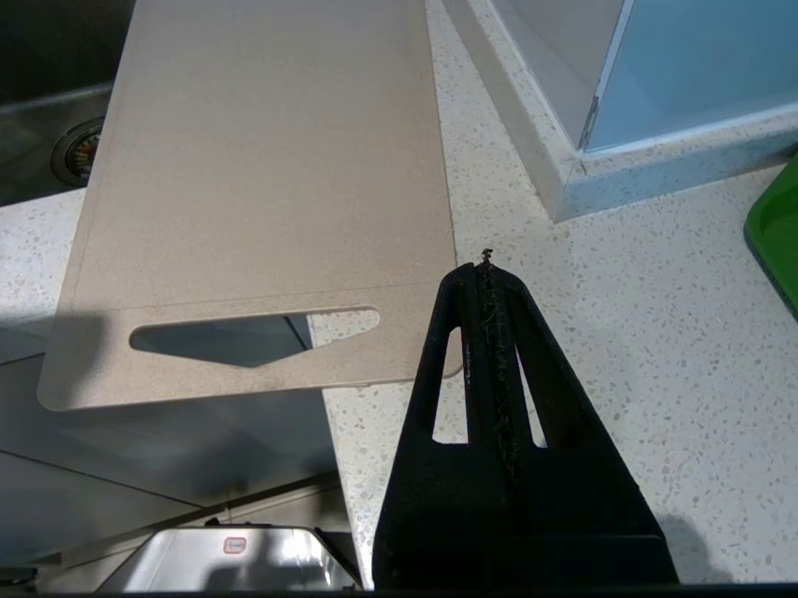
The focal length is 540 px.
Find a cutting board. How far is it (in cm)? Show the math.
Pixel: (262, 165)
Opposite edges: (83, 205), (450, 205)
Apparent size = 450 − 83 = 367 px
Real size ≈ 25.1 cm
Distance = focal length × real size / apparent size = 540 × 25.1 / 367 = 36.9 cm
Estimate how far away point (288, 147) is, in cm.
38.1
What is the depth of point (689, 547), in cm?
25.7
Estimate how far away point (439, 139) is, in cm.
37.9
